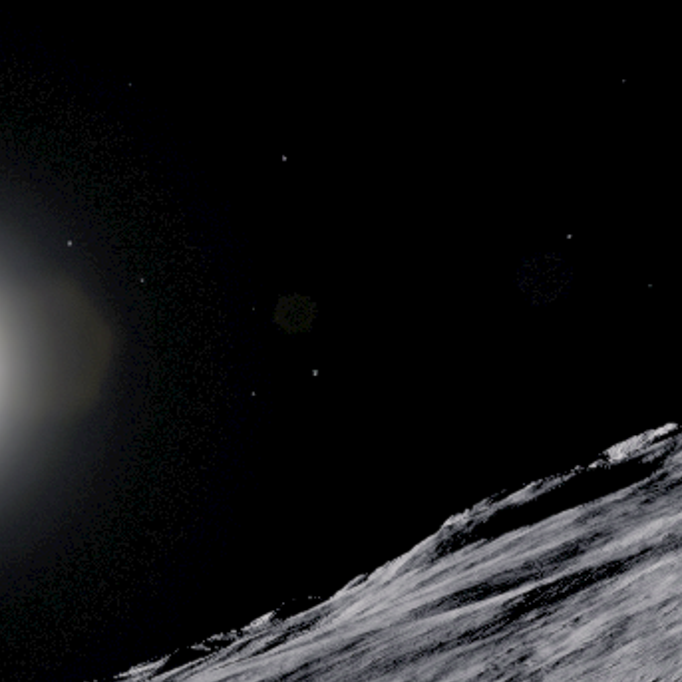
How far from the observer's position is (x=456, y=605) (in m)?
67.3

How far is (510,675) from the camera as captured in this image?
1089 inches

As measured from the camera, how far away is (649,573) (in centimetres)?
3749

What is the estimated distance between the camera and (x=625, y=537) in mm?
77610

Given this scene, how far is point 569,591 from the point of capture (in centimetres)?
4340

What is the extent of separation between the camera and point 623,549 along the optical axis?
52.3 m

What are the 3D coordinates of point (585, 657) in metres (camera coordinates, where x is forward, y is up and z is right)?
(25.45, -12.58, 9.94)

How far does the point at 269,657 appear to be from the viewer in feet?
257

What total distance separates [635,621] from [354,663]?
2409 centimetres

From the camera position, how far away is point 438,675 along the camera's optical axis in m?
33.5

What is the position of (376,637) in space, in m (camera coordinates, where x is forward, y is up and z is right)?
(55.07, -24.68, 3.46)

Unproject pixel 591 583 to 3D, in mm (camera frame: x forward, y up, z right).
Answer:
(43401, -16611, 17503)

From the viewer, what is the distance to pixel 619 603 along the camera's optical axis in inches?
1273
